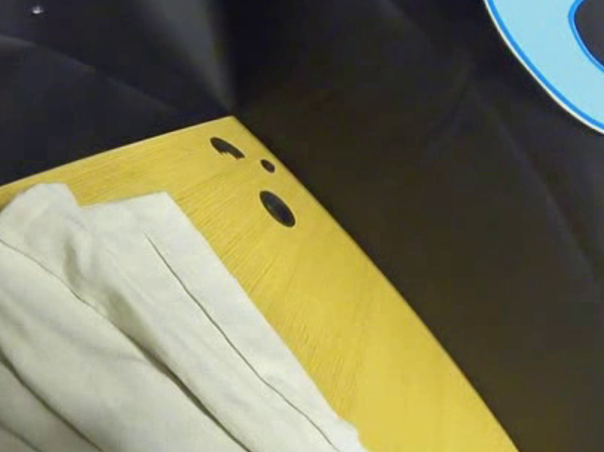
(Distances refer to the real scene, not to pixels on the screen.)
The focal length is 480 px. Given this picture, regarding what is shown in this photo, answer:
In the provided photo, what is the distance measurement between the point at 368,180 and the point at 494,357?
0.36 meters

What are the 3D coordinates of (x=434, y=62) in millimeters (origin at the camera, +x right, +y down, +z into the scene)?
(163, -212, 511)

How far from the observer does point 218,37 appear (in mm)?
618

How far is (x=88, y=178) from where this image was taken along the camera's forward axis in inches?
12.58

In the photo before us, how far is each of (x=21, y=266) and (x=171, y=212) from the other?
16.0cm

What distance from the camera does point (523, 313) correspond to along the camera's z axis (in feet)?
2.00

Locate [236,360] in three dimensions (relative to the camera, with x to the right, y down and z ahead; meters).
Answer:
(-0.040, 0.099, 0.295)

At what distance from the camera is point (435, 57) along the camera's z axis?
0.51m

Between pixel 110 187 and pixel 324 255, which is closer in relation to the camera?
pixel 110 187

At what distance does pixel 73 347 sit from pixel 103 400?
0.03 metres

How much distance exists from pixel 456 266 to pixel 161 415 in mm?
505

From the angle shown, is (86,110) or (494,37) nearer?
(494,37)

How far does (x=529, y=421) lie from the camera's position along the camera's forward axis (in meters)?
0.69

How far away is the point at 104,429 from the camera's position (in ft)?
0.60

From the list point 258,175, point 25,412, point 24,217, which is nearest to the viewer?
point 25,412

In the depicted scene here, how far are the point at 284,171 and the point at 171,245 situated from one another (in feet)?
1.24

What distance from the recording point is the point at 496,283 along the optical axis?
0.61m

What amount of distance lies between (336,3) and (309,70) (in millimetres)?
110

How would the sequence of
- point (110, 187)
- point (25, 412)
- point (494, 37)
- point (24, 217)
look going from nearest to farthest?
point (25, 412) → point (24, 217) → point (110, 187) → point (494, 37)

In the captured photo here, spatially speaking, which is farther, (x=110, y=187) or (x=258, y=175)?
(x=258, y=175)

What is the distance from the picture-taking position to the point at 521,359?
0.65 meters

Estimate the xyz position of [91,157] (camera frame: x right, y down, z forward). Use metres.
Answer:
(-0.160, -0.064, 0.340)

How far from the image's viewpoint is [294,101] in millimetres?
626
